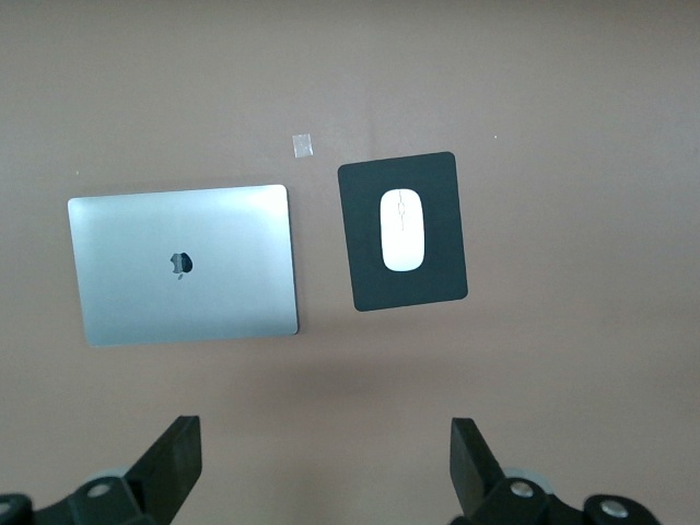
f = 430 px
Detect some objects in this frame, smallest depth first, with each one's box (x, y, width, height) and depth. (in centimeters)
1. clear tape piece: [292, 133, 21, 26]; 58.2 cm
2. silver laptop: [68, 185, 230, 162]; 59.1 cm
3. white computer mouse: [380, 188, 44, 83]; 59.5 cm
4. black mouse pad: [338, 152, 130, 159]; 60.5 cm

